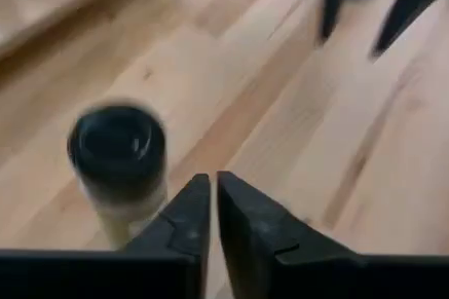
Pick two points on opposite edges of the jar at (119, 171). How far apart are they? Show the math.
Actual size: about 4.3 cm
Opposite edges: (84, 189), (166, 148)
Apparent size = sqrt((166 - 84)^2 + (189 - 148)^2) = 92 px
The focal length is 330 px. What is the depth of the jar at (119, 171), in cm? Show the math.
Depth = focal length * actual size / apparent size = 330 * 4.3 / 92 = 15.4 cm
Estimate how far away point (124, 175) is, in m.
0.151
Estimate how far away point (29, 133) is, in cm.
29.6
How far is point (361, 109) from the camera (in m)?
0.313
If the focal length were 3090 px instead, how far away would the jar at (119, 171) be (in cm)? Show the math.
Depth = focal length * actual size / apparent size = 3090 * 4.3 / 92 = 144.4 cm
